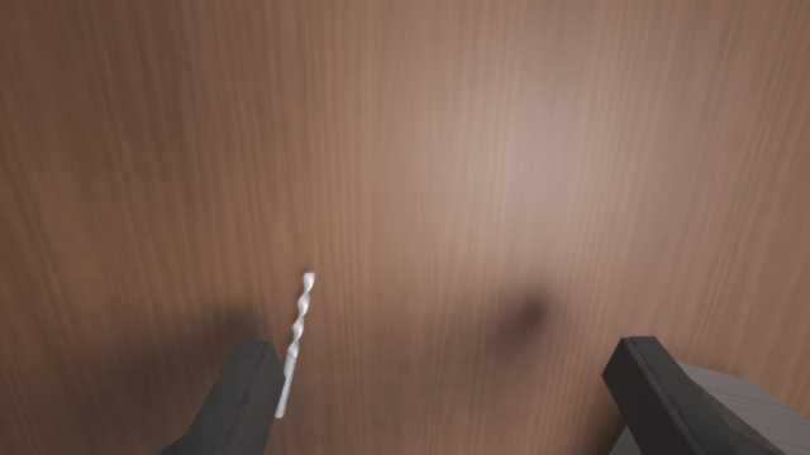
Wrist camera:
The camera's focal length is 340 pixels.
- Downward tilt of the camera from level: 74°
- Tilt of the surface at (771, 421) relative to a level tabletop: 90°
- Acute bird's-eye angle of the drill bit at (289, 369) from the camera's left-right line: 75°
